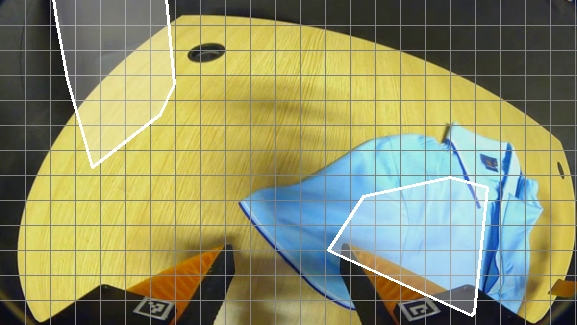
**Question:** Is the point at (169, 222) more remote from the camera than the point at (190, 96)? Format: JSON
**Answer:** {"value": false}

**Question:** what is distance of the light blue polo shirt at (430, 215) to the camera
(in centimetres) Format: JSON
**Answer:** {"value_cm": 19.5}

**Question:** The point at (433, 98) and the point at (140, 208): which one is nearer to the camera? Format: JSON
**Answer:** {"value": "point at (140, 208)"}

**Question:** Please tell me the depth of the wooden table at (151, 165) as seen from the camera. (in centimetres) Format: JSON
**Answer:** {"value_cm": 20.0}

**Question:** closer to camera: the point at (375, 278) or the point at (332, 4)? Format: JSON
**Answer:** {"value": "point at (375, 278)"}

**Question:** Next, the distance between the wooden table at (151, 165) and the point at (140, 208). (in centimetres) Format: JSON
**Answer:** {"value_cm": 5.1}

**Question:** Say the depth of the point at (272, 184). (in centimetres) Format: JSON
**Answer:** {"value_cm": 20.5}

